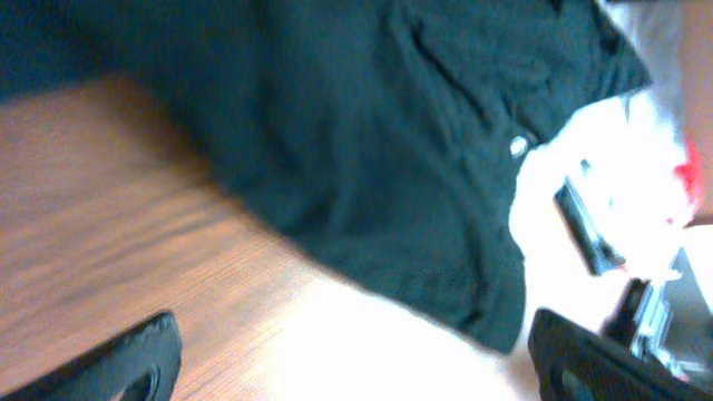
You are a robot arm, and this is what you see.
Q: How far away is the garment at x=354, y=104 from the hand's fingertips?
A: 0.200 m.
